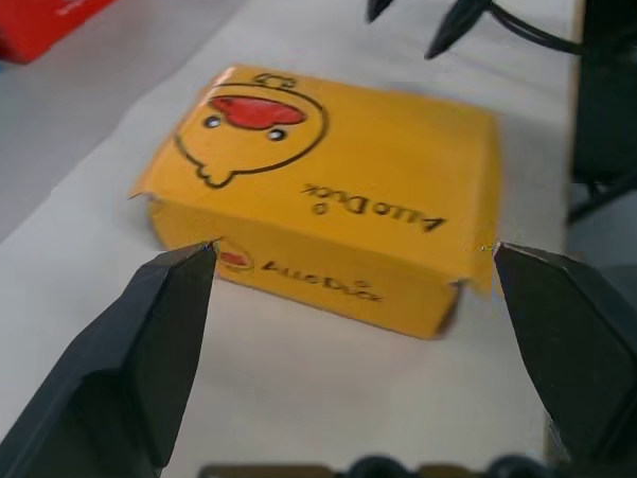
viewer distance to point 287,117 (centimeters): 26
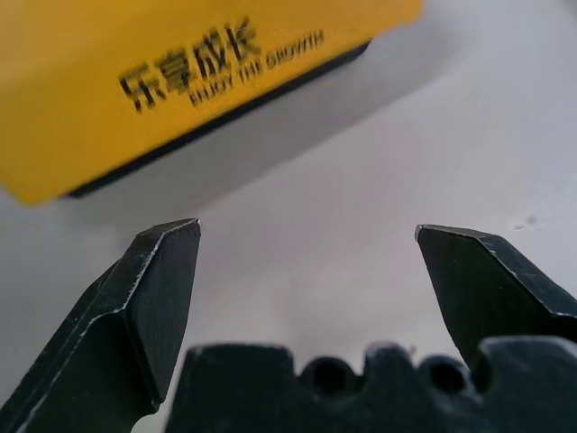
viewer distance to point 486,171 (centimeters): 17
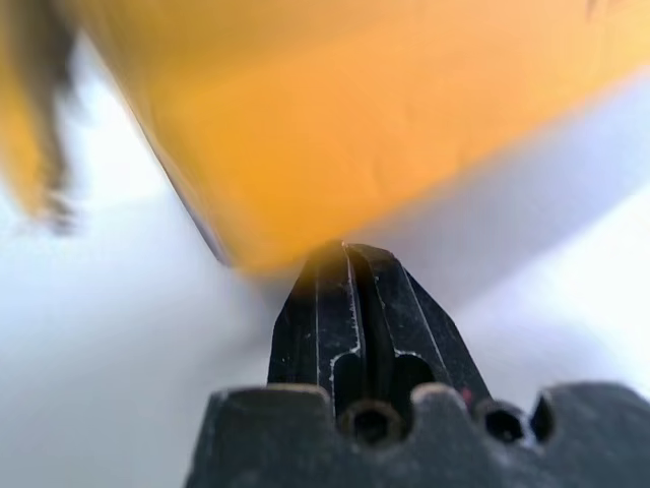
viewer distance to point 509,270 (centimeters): 11
